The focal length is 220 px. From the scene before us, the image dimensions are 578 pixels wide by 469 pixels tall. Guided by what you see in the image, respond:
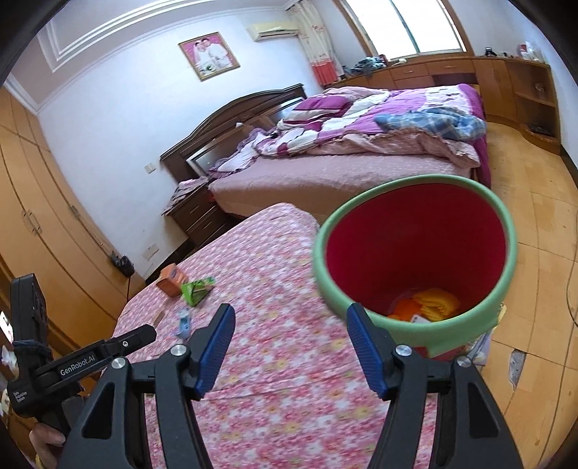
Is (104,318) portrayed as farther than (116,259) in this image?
No

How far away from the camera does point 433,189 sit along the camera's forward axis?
268mm

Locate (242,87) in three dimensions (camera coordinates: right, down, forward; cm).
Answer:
(-56.0, -195.4, 208.7)

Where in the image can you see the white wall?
[108,119]

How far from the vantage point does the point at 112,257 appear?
1389 mm

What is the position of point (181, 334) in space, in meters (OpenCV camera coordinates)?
(-0.166, 0.128, 0.294)

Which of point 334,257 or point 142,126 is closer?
point 334,257

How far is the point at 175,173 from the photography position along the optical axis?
1.909m

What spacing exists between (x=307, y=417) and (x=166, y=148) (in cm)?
238.2

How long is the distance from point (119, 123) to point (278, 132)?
5.357ft

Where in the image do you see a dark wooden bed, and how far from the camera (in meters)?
[326,173], 0.818 meters

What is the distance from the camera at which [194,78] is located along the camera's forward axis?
5.647 feet

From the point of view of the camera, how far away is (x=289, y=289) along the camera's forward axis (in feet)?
0.892

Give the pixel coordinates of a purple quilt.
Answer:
(361,124)

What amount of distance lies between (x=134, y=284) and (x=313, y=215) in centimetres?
160.2

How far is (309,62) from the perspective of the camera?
2496 millimetres

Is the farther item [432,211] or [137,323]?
[137,323]

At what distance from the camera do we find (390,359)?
71 millimetres

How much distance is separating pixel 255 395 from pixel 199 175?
6.958 feet

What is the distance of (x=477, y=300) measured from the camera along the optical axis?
0.258 m
